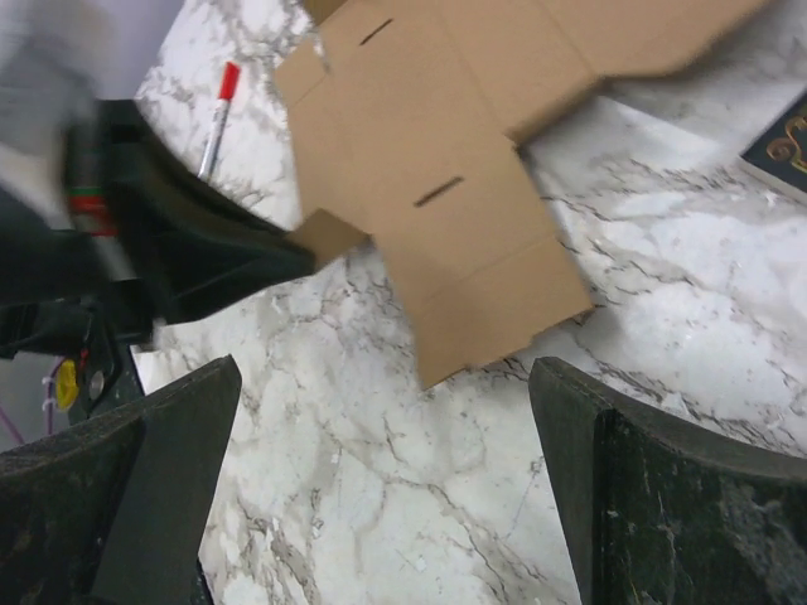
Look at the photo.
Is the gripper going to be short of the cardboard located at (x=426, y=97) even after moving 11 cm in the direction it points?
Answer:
yes
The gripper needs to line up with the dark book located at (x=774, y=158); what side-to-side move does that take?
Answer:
15.4 cm to the right
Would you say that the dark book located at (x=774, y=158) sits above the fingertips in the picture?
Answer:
yes
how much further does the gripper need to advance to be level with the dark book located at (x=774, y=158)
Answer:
approximately 8.4 cm
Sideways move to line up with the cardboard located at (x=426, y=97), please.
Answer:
2.3 cm to the right
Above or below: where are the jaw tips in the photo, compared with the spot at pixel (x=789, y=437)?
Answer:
above
